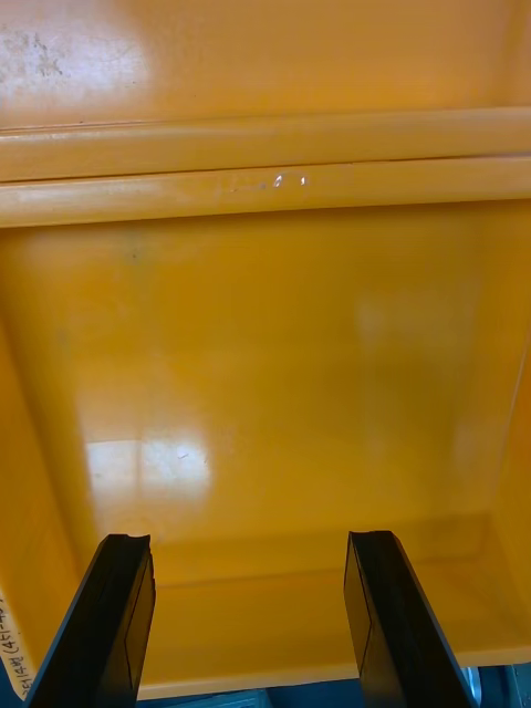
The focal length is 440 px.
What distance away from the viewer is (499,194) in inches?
6.31

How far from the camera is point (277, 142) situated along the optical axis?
0.489ft

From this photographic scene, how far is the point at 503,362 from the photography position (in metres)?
0.262

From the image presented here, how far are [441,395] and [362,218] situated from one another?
0.123m

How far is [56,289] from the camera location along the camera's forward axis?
0.748 feet

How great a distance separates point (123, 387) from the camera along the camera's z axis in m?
0.253

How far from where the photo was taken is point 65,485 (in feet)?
0.915

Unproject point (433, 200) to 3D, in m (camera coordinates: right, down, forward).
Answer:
(0.066, -0.053, 0.161)

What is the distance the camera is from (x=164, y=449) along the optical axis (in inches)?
10.70

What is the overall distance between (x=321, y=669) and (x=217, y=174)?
29.3cm

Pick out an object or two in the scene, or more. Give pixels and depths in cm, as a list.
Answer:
- bin [267,365]: 25.3 cm

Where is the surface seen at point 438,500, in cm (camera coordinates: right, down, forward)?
(12.9, 11.0, 30.3)

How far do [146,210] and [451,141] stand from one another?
111 mm

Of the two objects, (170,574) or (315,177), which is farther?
(170,574)

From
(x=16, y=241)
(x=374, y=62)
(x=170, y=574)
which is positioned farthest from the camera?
(x=170, y=574)

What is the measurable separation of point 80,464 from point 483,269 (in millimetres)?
266

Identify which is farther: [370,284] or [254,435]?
[254,435]

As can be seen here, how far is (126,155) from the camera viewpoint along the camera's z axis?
0.148 meters
